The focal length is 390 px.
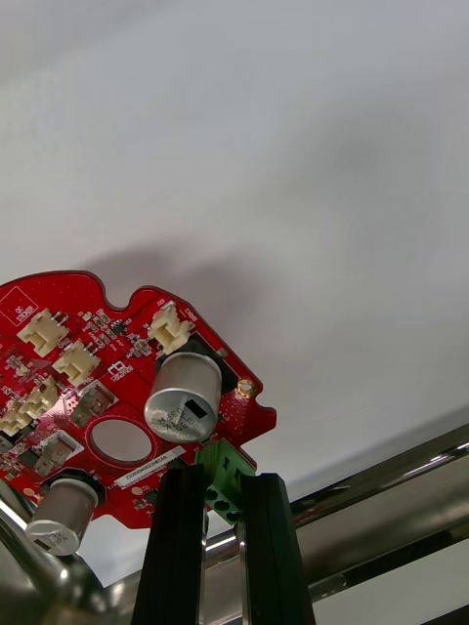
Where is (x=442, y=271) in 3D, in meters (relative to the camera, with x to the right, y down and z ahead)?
(0.081, -0.012, 0.143)

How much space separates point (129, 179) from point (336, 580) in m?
0.17

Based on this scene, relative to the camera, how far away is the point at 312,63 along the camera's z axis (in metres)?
0.12

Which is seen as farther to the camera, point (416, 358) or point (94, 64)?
point (416, 358)

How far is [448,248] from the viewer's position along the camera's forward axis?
5.52 inches

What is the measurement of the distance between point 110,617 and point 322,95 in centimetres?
22.3

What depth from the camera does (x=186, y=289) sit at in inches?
5.22

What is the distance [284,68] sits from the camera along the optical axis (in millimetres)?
114

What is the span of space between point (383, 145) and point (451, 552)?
8.21 inches

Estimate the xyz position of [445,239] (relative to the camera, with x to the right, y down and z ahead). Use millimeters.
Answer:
(80, -23, 139)

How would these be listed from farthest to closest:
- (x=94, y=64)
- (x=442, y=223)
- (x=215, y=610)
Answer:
(x=215, y=610)
(x=442, y=223)
(x=94, y=64)

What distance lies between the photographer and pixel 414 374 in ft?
0.52

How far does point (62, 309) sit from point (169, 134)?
6.1cm

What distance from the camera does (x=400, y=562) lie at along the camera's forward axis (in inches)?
5.89

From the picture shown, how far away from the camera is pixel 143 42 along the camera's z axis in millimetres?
108

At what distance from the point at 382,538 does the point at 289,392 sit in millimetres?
70

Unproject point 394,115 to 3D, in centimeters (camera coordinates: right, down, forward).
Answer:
(5.5, -6.0, 12.3)

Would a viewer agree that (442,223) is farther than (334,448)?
No

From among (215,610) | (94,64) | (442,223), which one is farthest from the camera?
(215,610)

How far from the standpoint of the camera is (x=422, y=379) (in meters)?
0.16

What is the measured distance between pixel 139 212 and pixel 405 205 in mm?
91

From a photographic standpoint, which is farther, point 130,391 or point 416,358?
point 416,358

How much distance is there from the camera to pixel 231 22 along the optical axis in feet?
0.36
